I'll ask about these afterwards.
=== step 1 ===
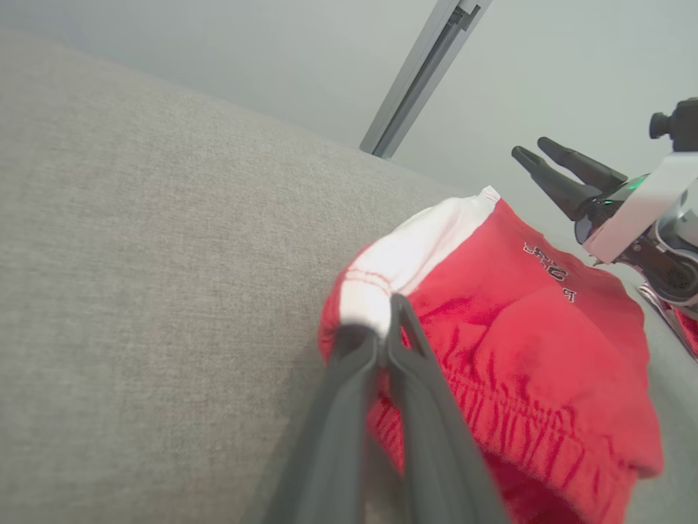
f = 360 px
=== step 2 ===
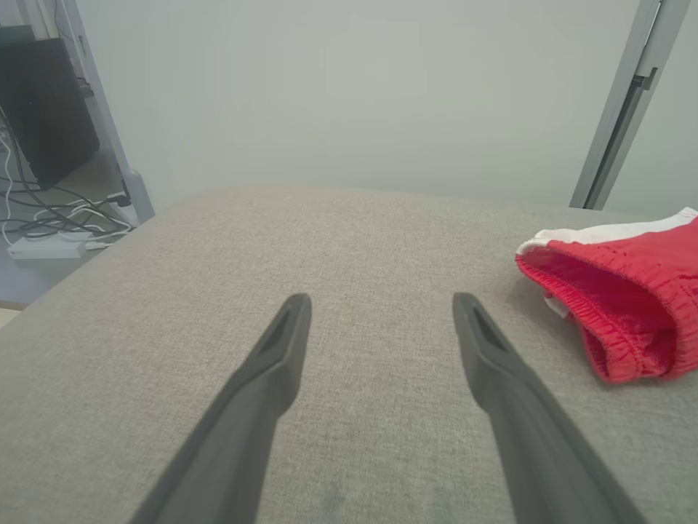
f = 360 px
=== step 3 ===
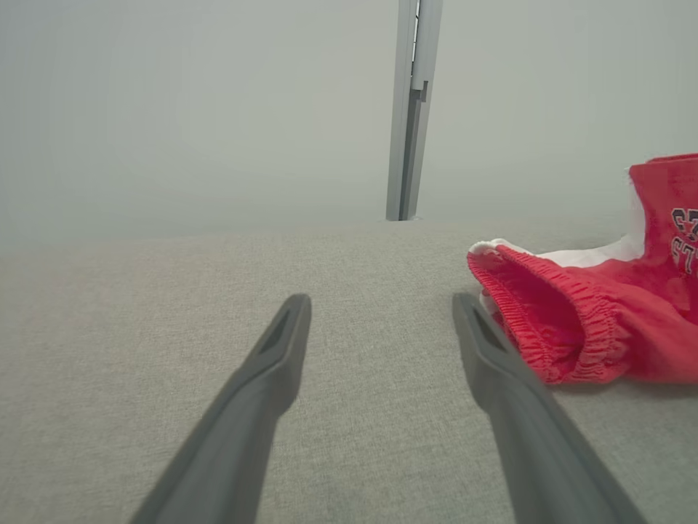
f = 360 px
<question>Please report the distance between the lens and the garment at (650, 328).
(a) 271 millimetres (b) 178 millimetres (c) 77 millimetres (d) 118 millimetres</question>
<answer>b</answer>
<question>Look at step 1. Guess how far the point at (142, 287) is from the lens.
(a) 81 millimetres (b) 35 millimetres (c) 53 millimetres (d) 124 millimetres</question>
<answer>d</answer>
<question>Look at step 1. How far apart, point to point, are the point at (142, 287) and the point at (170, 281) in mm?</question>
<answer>9 millimetres</answer>
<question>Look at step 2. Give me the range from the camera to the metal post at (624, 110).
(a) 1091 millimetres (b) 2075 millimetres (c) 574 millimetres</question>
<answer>c</answer>
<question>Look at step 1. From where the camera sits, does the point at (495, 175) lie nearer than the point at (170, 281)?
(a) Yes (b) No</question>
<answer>b</answer>
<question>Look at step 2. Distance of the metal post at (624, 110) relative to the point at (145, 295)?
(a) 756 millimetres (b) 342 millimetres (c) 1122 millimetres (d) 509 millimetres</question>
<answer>a</answer>
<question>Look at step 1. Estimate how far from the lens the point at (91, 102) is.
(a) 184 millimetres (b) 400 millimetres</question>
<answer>a</answer>
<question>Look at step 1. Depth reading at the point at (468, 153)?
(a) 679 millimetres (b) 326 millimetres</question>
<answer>a</answer>
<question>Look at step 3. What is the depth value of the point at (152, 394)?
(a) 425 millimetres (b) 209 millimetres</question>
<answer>b</answer>
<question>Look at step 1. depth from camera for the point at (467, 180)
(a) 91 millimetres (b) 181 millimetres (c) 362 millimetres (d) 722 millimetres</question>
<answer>d</answer>
